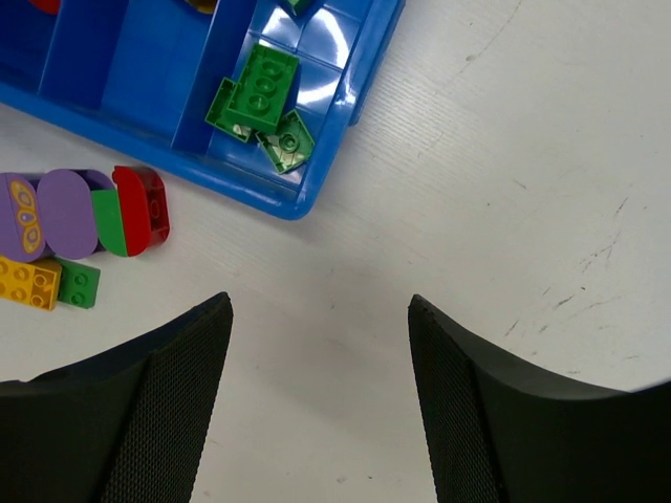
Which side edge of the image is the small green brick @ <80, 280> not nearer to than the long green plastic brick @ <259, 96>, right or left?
right
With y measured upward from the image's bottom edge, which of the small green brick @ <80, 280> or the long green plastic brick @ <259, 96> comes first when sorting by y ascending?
the small green brick
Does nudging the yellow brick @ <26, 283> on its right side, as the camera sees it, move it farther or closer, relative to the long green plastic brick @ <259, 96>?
farther
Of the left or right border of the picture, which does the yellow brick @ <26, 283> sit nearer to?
left
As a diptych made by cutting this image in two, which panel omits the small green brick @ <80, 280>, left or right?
right
